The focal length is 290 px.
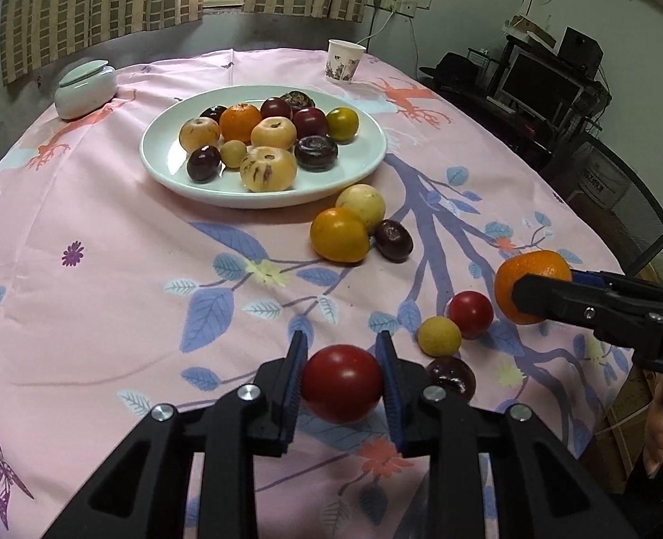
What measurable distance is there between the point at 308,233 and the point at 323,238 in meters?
0.035

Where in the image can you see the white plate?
(368,162)

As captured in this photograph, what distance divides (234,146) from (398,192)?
162 millimetres

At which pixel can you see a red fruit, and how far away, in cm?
(342,382), 9.3 cm

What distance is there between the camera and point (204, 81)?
0.416 m

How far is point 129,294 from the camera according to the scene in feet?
0.529

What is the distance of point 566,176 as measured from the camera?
895 mm

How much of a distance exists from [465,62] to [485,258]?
49.78 inches

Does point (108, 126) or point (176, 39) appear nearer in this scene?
point (108, 126)

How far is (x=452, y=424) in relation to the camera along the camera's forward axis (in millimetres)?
63

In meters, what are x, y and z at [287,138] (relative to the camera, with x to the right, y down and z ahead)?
(-0.043, -0.125, 0.257)

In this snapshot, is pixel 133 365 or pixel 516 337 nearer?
pixel 133 365

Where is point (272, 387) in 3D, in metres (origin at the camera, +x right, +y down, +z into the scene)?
(-0.019, 0.037, 0.085)

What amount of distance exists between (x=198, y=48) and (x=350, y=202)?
1.138 meters

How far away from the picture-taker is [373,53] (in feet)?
3.408

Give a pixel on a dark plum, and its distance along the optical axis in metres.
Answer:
(451, 377), 0.141 metres

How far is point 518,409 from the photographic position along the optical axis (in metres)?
0.061

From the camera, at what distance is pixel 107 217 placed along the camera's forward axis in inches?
7.75

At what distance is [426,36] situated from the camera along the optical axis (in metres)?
1.027

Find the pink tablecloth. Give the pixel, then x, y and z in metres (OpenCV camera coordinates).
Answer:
(103,295), at (-0.159, 0.019, 0.156)

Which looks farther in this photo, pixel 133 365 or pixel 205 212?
pixel 205 212

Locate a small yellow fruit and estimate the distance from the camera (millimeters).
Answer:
(439, 336), 163 millimeters
